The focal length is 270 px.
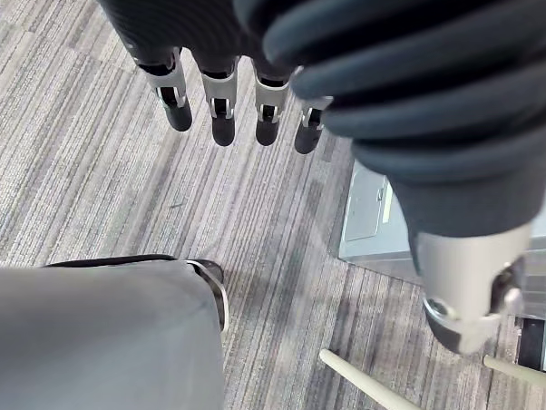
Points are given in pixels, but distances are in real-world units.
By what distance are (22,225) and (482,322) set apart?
59.4 centimetres

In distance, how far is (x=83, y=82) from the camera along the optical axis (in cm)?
52.1

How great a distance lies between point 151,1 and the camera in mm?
72

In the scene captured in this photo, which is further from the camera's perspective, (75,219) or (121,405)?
(75,219)

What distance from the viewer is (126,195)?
1.617 ft

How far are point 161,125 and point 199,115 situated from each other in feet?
0.254

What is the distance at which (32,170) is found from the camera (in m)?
0.465

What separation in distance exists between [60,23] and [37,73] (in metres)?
0.119

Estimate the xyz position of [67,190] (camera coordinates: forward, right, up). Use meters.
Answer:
(0.472, -0.351, 0.025)

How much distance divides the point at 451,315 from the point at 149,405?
0.130 metres

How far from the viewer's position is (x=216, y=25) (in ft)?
0.256

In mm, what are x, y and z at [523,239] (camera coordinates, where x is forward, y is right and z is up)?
(61, 57, -8)

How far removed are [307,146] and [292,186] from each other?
41.6 centimetres

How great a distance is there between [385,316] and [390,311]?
0.049 ft

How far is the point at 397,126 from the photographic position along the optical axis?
0.054 meters

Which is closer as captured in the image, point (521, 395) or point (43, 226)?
point (43, 226)

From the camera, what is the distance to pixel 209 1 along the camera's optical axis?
0.234 feet

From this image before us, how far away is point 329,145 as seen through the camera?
633 millimetres

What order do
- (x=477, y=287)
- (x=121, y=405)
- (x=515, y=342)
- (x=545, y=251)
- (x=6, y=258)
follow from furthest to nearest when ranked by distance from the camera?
(x=515, y=342) > (x=6, y=258) > (x=545, y=251) > (x=121, y=405) > (x=477, y=287)

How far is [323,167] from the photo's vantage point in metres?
0.615

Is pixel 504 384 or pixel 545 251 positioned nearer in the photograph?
pixel 545 251

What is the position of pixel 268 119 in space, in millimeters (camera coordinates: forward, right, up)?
(162, -2, 50)

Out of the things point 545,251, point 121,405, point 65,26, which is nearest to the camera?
point 121,405
